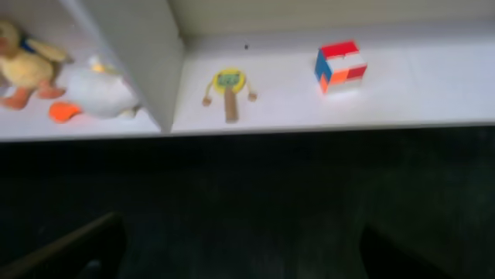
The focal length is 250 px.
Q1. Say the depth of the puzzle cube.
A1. around 34 centimetres

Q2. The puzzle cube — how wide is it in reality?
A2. around 6 centimetres

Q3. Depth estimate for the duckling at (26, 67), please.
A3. around 40 centimetres

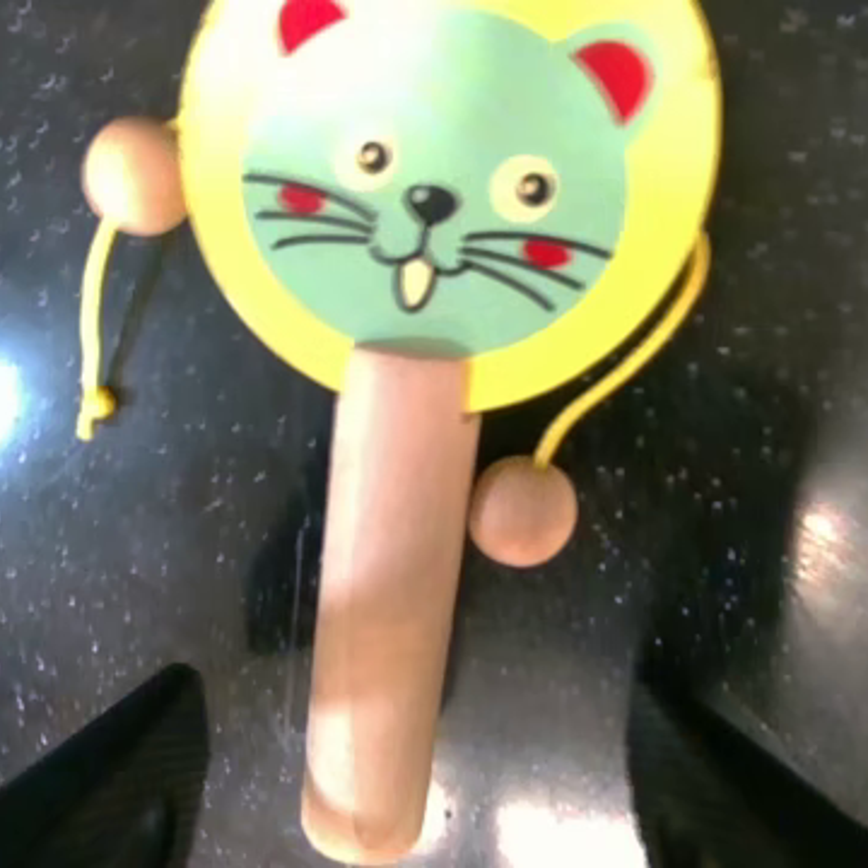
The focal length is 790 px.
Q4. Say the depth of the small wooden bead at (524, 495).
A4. around 8 centimetres

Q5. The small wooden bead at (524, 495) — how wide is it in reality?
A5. around 1 centimetre

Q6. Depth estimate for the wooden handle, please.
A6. around 8 centimetres

